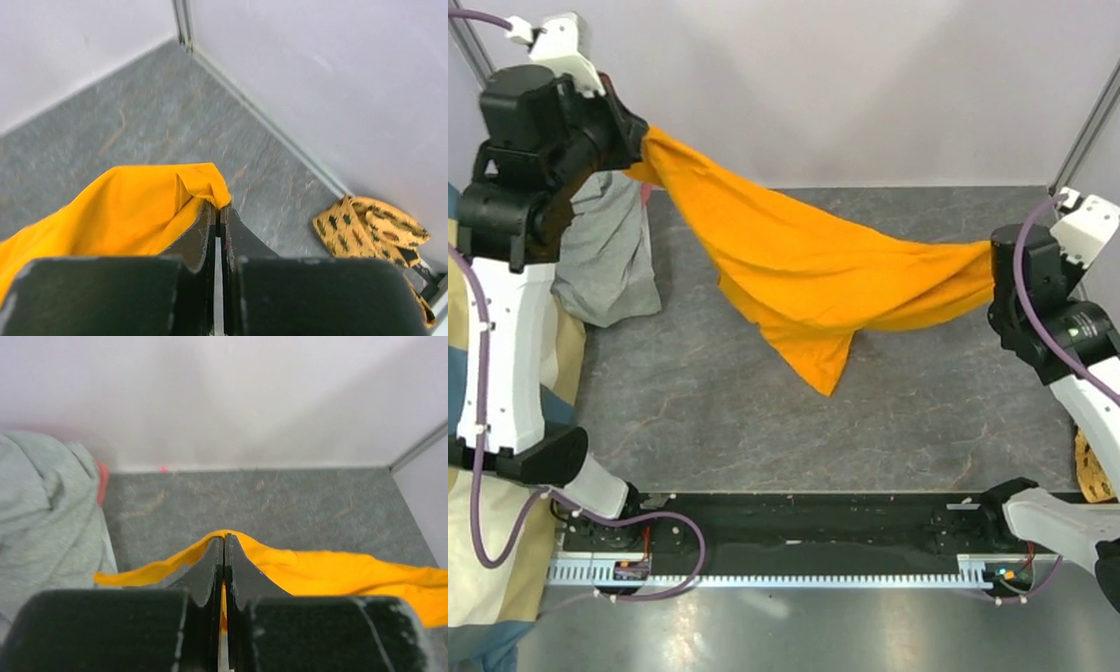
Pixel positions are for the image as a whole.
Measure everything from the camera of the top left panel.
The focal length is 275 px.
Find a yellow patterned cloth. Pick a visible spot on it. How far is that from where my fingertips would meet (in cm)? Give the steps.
Where the fingertips would meet: pixel (218, 206), depth: about 14.9 cm
Yellow patterned cloth: pixel (372, 228), depth: about 43.7 cm
Forward = object depth - fingertip depth = 43.7 - 14.9 = 28.8 cm
Right of the fingertips: about 24.2 cm
Down from the fingertips: about 7.5 cm
Distance = sqrt(forward^2 + right^2 + down^2) = sqrt(28.8^2 + 24.2^2 + 7.5^2) = 38.4 cm
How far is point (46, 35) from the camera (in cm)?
48.7
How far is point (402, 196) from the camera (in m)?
0.427
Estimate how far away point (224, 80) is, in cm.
60.0
